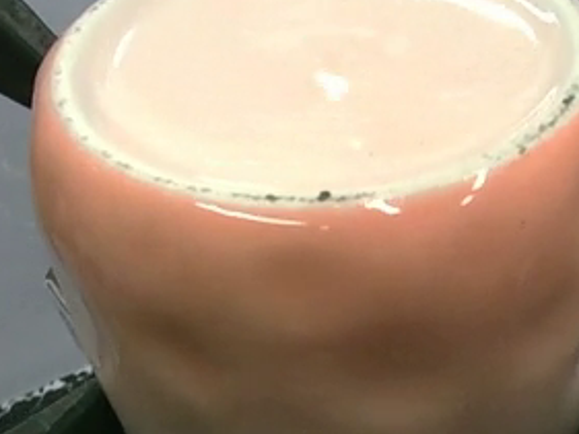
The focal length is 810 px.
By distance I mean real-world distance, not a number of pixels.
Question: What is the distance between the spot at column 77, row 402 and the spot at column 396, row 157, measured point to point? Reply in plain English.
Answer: Best guess: 0.07 meters.

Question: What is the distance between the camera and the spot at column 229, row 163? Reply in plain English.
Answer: 0.09 meters from the camera.

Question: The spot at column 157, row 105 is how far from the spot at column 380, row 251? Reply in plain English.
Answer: Best guess: 0.04 meters.

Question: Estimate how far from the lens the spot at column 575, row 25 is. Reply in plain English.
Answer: About 0.10 meters from the camera.

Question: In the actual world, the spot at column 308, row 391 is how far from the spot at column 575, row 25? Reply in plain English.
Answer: I get 0.06 meters.

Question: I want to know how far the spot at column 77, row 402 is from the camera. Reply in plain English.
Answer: Somewhere near 0.13 meters.

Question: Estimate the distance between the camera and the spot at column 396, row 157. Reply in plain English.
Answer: It's about 0.09 meters away.

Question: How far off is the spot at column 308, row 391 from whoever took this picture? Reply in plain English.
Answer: Looks like 0.09 meters.

